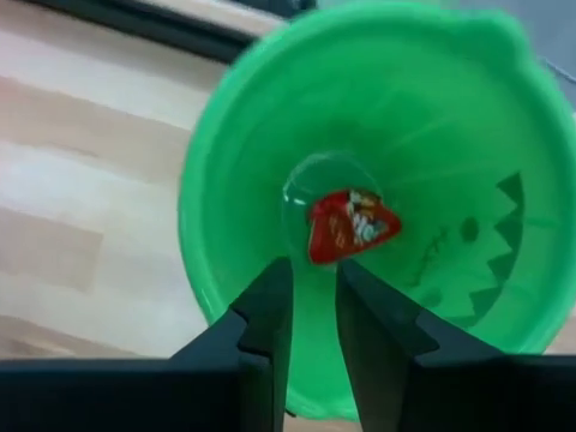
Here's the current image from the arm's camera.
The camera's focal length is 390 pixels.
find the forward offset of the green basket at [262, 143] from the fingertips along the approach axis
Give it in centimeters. About 11.7 centimeters.
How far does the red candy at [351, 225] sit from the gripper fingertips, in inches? 6.0 inches, roughly.
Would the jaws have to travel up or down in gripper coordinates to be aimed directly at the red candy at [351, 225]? Go down.
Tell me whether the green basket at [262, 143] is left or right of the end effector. I'm going with left.
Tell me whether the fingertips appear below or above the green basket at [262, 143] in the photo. The fingertips appear below the green basket at [262, 143] in the photo.
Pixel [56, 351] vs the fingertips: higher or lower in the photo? Pixel [56, 351] is lower in the photo.
